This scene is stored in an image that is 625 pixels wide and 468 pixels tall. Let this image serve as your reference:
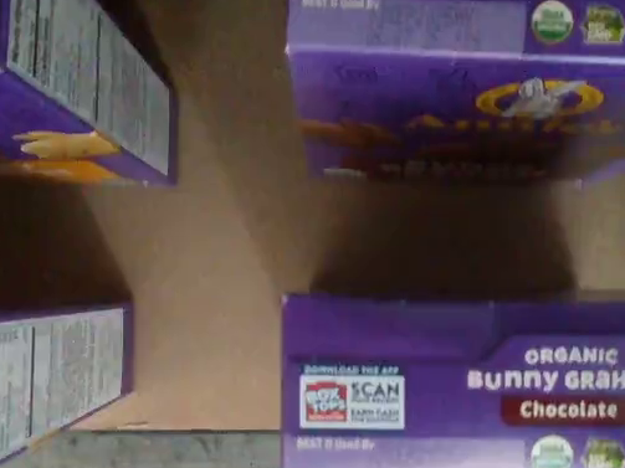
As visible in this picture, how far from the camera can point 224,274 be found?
14.95 inches

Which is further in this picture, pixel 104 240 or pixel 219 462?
pixel 219 462

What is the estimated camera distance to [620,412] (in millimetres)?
170

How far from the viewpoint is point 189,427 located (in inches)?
14.82

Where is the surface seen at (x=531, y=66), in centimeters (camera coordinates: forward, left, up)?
(18.6, -5.4, 4.1)

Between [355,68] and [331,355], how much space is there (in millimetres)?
74

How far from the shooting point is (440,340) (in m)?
0.17

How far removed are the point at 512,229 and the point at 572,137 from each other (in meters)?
0.13

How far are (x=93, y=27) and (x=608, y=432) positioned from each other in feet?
0.65

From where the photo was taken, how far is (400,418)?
0.566 ft

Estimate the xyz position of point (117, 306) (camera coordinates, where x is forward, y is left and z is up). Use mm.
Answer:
(351, 90, -34)

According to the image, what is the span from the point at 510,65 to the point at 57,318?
0.594 ft

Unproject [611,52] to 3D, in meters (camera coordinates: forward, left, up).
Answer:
(0.181, -0.072, 0.044)

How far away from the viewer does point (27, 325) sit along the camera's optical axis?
248 millimetres

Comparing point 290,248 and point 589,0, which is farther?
point 290,248

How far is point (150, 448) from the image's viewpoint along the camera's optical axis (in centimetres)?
44.3

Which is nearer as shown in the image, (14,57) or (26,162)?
(14,57)

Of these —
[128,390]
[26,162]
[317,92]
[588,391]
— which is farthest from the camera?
[128,390]

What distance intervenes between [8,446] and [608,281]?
28.5 centimetres

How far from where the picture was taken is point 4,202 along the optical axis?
38.4 cm

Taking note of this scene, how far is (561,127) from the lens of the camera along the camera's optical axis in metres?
0.24

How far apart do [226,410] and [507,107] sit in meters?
0.23

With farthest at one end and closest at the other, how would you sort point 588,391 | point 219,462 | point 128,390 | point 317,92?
point 219,462, point 128,390, point 317,92, point 588,391
